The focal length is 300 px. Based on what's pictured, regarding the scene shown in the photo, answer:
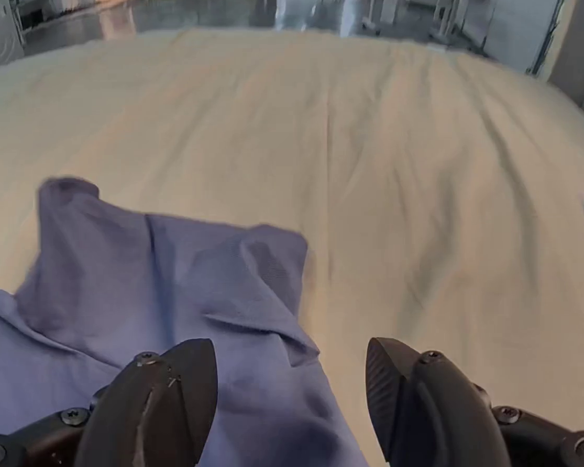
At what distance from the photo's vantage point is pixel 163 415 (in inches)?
2.61

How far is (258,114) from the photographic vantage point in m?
0.304

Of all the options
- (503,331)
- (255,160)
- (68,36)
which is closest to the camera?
(503,331)

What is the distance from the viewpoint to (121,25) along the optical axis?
2.737 metres

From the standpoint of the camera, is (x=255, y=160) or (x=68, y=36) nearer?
(x=255, y=160)

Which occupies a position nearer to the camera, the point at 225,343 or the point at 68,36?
the point at 225,343

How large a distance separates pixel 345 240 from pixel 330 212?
0.091ft

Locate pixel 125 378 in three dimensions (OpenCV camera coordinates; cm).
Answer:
(-4.8, 4.3, 7.2)

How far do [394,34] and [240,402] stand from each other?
3.083 metres

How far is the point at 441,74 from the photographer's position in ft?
1.405

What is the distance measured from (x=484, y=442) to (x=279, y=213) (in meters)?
0.188

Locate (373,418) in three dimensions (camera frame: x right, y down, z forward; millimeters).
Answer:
(32, 73, 101)

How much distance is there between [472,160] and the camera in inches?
10.64

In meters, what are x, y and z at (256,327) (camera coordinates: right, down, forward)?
(-0.020, 0.053, 0.160)

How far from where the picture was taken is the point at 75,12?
13.142ft

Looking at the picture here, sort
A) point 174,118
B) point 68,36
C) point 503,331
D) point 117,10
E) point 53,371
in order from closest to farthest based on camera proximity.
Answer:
point 53,371
point 503,331
point 174,118
point 68,36
point 117,10

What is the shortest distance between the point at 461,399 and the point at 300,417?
0.322 ft

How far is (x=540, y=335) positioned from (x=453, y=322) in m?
0.077

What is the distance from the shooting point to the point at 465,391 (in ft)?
0.216

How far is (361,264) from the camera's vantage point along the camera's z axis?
0.193m

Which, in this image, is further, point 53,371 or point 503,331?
point 503,331

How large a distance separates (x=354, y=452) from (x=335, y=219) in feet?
0.503

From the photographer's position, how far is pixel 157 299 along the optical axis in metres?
0.177
